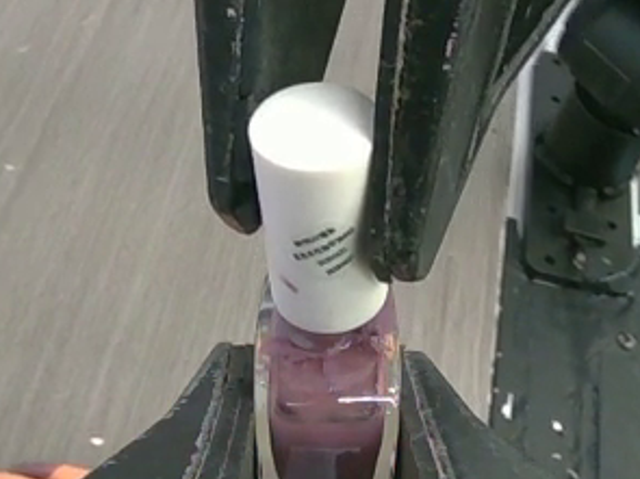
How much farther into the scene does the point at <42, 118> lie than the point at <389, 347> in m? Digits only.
0.391
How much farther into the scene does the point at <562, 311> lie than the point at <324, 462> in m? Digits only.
0.379
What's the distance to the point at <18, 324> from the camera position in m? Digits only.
0.430
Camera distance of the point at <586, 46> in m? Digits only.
0.465
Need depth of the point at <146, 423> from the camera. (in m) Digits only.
0.412
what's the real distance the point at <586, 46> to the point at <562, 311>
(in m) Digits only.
0.151
